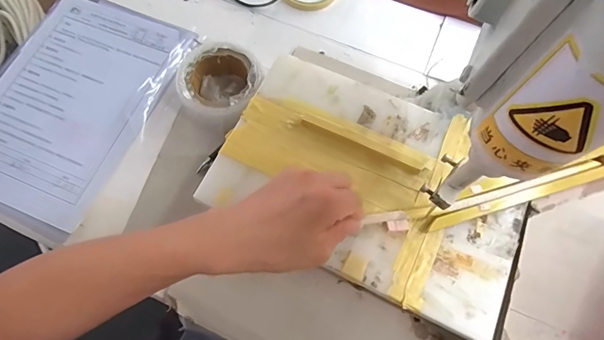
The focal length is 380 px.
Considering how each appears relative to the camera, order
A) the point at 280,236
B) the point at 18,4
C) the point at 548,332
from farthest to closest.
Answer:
the point at 18,4, the point at 548,332, the point at 280,236

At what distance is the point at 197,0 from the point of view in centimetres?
53.4

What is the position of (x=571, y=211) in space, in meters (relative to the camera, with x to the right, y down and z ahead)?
(0.257, 0.039, 0.393)

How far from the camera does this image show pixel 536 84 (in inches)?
7.85

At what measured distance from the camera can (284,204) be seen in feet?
0.981

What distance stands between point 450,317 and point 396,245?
75mm

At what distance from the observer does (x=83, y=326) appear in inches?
12.23

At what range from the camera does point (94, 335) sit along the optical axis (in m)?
0.570

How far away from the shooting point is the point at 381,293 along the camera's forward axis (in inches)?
14.12

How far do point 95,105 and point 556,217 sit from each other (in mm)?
524

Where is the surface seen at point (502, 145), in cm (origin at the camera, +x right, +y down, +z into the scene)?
(11.7, -1.5, 23.7)

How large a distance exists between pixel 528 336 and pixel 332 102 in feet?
0.919

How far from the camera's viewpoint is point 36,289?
0.286 m

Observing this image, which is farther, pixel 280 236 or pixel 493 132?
pixel 280 236

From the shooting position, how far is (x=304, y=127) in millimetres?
408

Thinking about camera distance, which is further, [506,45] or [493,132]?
[493,132]

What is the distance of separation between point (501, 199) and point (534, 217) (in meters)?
0.037

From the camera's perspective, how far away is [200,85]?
473mm

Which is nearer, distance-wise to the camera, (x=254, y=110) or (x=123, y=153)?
(x=254, y=110)

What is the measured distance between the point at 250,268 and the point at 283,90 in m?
0.207

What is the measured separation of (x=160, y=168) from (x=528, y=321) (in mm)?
401

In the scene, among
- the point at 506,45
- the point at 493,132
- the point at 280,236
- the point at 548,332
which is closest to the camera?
the point at 506,45

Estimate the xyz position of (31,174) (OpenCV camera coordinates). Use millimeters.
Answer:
(-324, 5, 431)
